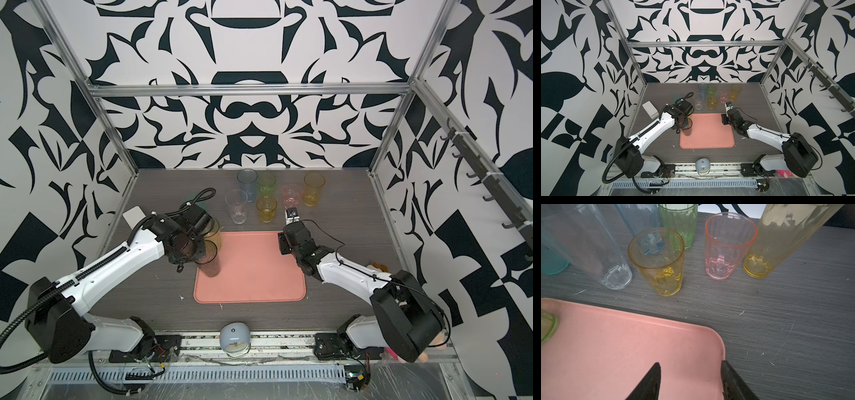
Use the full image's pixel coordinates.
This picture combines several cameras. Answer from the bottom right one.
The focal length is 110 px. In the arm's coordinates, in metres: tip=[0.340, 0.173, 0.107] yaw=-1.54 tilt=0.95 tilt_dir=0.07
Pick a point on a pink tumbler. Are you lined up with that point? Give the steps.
Pink tumbler: at (726, 246)
Where the gripper would land if it went straight down: (693, 364)
Error right in the picture ~ 0.054 m
Error up in the picture ~ 0.148 m
Picture right, in the arm's axes = (cos(yaw), sin(yaw)) = (cos(-1.54), sin(-1.54)) = (0.031, -1.000)
Picture up, in the arm's axes = (-sin(yaw), cos(yaw)) = (1.000, 0.031)
Move = error right * picture right + error up * picture up = 0.054 * (0.031, -1.000) + 0.148 * (1.000, 0.031) = (0.150, -0.049) m
Goal = tip + move = (0.340, 0.173) + (0.150, -0.049) = (0.490, 0.124) m
Distance to move = sqrt(0.150**2 + (-0.049)**2) = 0.158 m
Lined up (within 0.02 m)? 0.158 >= 0.02, so no
